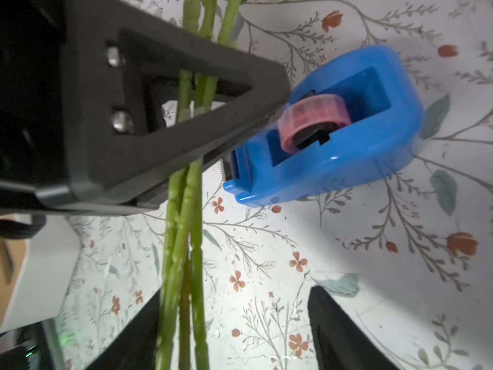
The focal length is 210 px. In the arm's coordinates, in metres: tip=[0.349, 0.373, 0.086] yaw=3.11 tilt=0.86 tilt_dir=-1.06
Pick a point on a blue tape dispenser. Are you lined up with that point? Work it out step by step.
Blue tape dispenser: at (341, 137)
Spot straight below the gripper: (290, 277)
Gap right in the picture ~ 0.047 m
Gap up in the picture ~ 0.071 m
Picture right, in the arm's axes = (cos(yaw), sin(yaw)) = (cos(3.11), sin(3.11)) = (-1.000, 0.032)
Picture up, in the arm's axes = (-sin(yaw), cos(yaw)) = (-0.032, -1.000)
Move = gap right * picture right + gap up * picture up = 0.047 * (-1.000, 0.032) + 0.071 * (-0.032, -1.000) = (-0.049, -0.069) m
New position = tip + move = (0.349, 0.373) + (-0.049, -0.069) = (0.300, 0.304) m
Length of the move = sqrt((-0.049)**2 + (-0.069)**2) = 0.085 m
Lined up (within 0.02 m)? 0.085 >= 0.02, so no
